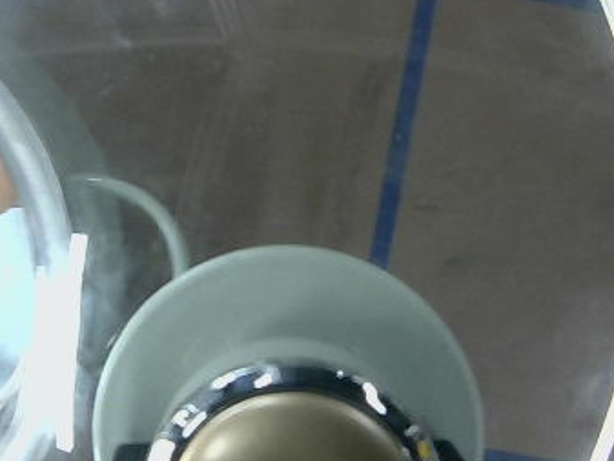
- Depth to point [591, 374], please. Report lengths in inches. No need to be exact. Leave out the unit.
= 17
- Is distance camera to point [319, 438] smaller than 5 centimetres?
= no
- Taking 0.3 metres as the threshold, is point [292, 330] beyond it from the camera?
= no
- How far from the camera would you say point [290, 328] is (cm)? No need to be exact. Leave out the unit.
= 16
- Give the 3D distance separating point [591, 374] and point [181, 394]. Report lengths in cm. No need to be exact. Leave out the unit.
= 32
